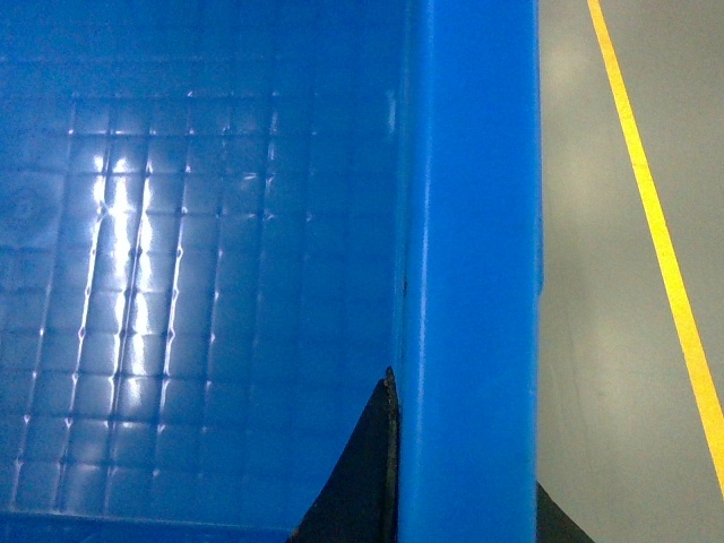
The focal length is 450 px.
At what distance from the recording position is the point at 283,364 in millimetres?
213

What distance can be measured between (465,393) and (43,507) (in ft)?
0.789

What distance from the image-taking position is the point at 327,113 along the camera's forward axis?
226 mm

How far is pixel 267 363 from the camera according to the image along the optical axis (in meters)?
0.214

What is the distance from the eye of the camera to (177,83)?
23.5cm

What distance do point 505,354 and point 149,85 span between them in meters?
0.247

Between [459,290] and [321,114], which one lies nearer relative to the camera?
[459,290]

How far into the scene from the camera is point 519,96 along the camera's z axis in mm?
65

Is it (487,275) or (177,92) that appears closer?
(487,275)

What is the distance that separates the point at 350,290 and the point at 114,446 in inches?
5.27

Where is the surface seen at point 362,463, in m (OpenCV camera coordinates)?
(-0.001, 0.026, 0.065)

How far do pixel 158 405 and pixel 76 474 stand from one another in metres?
0.050

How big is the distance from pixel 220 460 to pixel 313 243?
110 mm

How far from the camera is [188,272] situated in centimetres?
22.2

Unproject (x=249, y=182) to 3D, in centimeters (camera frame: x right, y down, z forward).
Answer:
(-6.0, -4.9, 22.7)

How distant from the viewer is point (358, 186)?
0.722 feet

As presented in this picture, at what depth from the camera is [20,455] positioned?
0.214 metres

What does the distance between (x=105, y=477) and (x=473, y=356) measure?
22.0cm

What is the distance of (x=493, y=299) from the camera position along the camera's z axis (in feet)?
0.202

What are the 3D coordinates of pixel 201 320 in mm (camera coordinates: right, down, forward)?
(-81, 20, 219)

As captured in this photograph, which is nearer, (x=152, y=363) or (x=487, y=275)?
(x=487, y=275)
